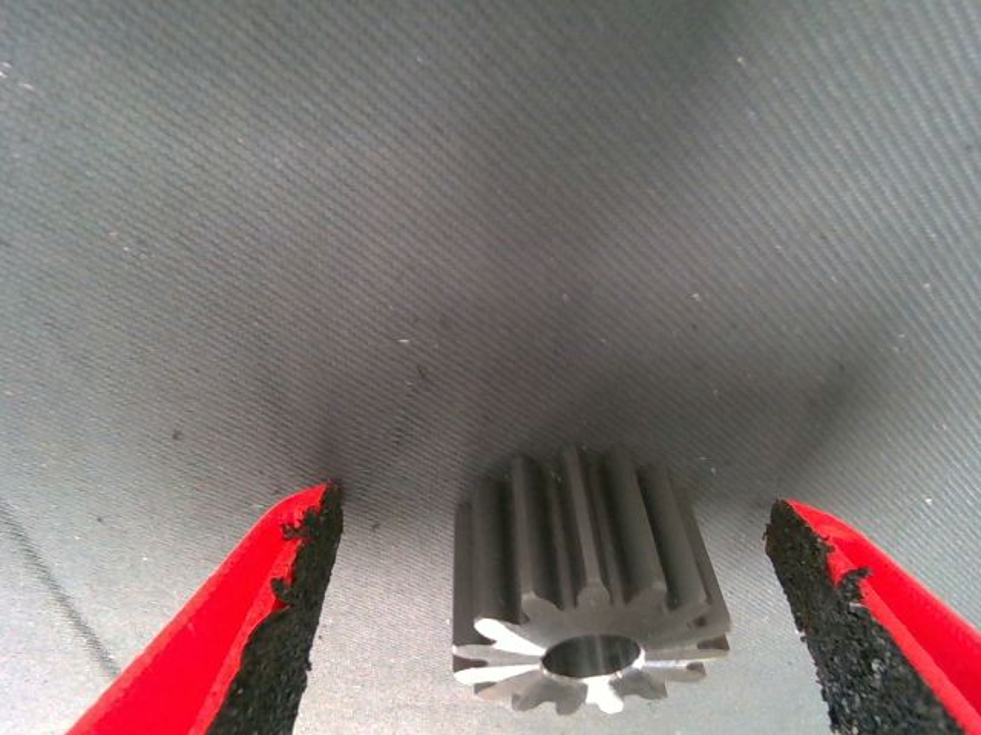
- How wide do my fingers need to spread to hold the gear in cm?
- 3.8 centimetres
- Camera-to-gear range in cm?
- 7.5 centimetres
